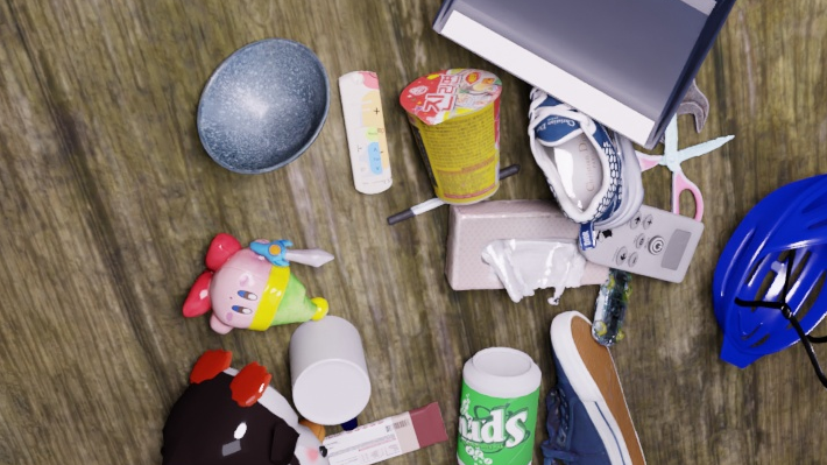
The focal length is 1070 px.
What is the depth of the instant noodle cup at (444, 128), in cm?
107.1
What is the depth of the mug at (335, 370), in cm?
113.9
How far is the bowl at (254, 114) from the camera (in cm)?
101.8
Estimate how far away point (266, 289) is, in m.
1.048
